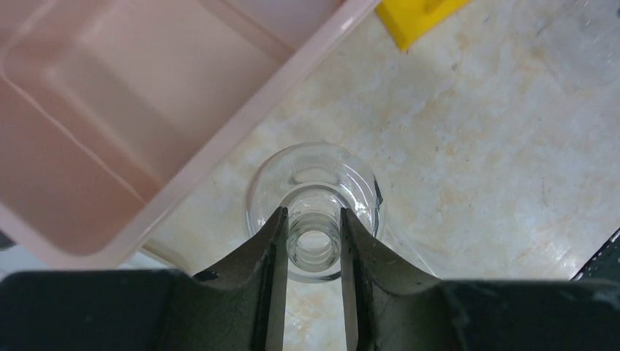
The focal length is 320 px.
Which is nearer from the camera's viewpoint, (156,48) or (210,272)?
(210,272)

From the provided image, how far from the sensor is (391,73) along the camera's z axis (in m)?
0.32

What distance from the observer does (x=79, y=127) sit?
10.91 inches

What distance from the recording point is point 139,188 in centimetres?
28.0

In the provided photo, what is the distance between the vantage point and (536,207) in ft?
1.13

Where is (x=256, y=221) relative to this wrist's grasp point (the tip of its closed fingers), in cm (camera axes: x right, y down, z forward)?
(-2.8, 0.3, 0.3)

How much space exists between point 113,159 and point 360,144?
232 millimetres

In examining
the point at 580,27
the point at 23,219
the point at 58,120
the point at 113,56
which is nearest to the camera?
the point at 23,219

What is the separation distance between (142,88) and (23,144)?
0.372 ft

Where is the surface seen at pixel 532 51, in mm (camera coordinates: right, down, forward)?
(229, -130, 329)

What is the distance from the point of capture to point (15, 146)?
20.4 centimetres

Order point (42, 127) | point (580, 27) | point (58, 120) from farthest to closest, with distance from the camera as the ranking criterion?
point (580, 27) > point (58, 120) > point (42, 127)

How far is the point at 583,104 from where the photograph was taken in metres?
0.34

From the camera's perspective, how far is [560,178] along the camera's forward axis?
34.3 centimetres

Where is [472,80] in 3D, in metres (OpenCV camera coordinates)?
(0.164, -0.099, 0.327)

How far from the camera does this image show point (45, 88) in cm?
28.0

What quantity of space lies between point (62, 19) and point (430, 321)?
14.14 inches

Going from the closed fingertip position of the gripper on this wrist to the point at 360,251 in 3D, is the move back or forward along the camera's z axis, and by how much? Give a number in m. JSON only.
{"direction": "back", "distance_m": 0.057}

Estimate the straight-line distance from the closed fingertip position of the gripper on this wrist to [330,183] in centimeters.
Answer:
1.7

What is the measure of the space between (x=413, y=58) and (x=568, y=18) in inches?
6.80

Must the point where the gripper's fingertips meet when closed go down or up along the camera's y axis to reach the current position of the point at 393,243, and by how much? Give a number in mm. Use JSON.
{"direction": "down", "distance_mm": 52}

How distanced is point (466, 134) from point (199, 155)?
0.28 m

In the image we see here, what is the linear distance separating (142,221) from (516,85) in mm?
366

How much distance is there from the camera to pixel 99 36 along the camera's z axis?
293 mm

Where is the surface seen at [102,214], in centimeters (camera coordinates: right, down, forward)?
(-14.5, 2.7, 21.4)

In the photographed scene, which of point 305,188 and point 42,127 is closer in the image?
point 305,188
